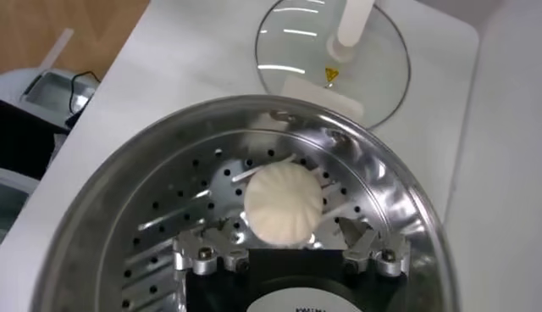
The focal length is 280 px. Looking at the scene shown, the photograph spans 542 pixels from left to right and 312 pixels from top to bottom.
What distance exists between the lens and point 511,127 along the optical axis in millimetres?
411

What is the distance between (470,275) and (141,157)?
442mm

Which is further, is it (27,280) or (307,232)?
(27,280)

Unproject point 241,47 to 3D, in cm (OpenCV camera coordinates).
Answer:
(-5.6, -19.0, 48.2)

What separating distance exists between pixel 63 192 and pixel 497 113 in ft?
2.236

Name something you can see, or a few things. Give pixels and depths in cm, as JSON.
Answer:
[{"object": "steamer floor", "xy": [170, 212], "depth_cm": 26.3}, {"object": "baozi", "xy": [284, 203], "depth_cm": 23.5}]

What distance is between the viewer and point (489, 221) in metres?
0.385

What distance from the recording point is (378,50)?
509 mm

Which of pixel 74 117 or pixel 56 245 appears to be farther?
pixel 74 117

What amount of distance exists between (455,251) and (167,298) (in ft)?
1.352

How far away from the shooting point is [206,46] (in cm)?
47.5

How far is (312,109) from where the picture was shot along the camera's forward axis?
23.0 cm

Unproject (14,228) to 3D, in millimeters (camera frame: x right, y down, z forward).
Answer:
(-355, 97, 377)

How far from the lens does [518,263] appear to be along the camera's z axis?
12.89 inches

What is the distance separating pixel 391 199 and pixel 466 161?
0.315 m

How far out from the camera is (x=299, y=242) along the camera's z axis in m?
0.271

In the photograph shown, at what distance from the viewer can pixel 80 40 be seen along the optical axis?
48.08 inches
